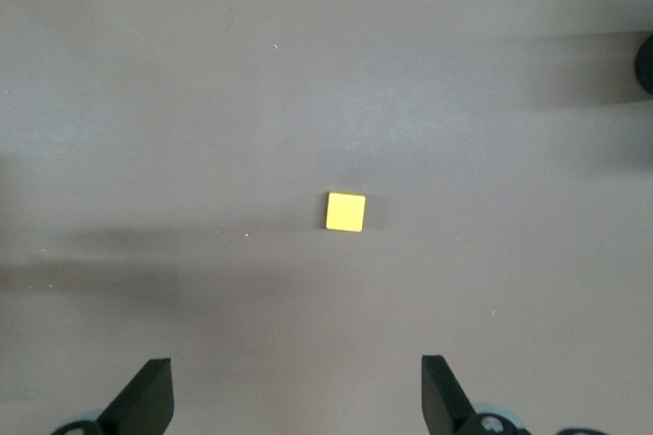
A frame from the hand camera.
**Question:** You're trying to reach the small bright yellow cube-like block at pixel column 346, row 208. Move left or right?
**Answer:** Right!

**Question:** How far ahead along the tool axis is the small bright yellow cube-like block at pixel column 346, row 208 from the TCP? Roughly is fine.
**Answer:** About 16 inches along the axis.

